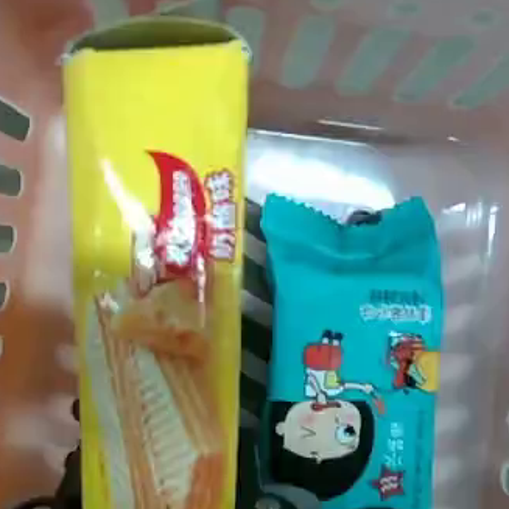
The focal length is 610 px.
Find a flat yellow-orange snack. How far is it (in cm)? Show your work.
Position in the image: (161, 304)
Endpoints: (73, 314), (240, 314)
Apparent span = 240 - 73 = 167 px
True span ~ 2.7 cm
Depth = focal length * true span / apparent span = 610 * 2.7 / 167 = 9.9 cm
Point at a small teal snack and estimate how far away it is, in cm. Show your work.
Position in the image: (352, 363)
Endpoints: (272, 359), (440, 360)
Apparent span = sqrt((440 - 272)**2 + (360 - 359)**2) = 168 px
True span ~ 4.6 cm
Depth = focal length * true span / apparent span = 610 * 4.6 / 168 = 16.7 cm
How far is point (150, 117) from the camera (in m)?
0.090
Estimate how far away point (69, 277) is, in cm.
19.9
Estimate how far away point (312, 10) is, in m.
0.133
